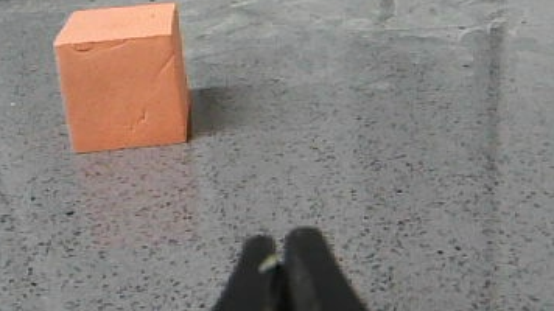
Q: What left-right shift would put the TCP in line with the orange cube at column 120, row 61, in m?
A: 0.086 m left.
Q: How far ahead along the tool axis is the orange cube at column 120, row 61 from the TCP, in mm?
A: Around 271 mm.
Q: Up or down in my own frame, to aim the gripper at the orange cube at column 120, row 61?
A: Down.
